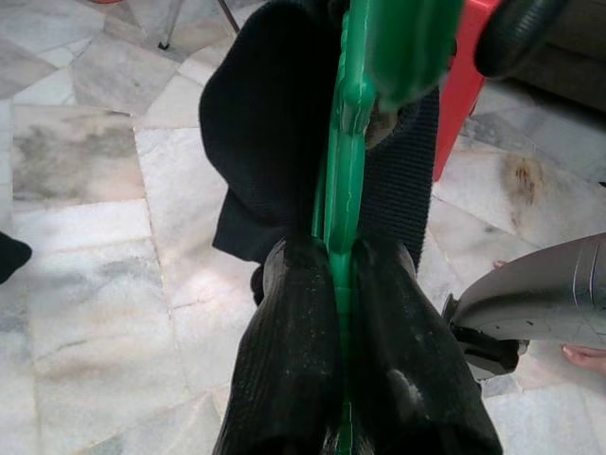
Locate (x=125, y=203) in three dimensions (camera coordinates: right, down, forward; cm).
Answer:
(-44.1, -5.5, 92.8)

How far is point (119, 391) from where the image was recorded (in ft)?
2.429

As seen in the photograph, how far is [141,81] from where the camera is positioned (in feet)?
3.661

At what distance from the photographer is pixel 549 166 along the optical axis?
41.38 inches

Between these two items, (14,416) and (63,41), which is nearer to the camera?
(14,416)

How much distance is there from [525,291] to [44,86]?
129.5 cm

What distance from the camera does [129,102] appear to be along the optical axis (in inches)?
42.35

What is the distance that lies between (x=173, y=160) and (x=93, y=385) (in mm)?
545

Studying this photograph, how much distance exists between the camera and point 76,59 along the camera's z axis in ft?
3.768

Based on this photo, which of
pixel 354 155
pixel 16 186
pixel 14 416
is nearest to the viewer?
pixel 354 155

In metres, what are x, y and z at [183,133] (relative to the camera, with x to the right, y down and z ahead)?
(-0.333, -0.250, 1.032)

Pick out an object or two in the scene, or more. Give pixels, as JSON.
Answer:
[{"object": "green hanger", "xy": [343, 181]}]

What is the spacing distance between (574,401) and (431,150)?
0.917 meters

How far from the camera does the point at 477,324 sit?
413mm

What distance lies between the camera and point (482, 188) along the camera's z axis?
3.306 feet

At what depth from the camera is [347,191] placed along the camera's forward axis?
0.077 m

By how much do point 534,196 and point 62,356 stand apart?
3.838ft
